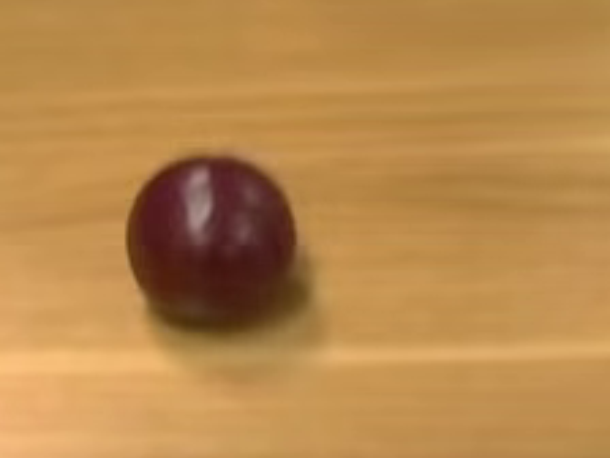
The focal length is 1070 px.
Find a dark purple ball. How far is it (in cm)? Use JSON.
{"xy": [208, 224], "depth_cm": 31.5}
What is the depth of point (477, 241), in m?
0.365
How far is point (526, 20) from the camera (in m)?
0.501
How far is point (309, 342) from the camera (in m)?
0.326
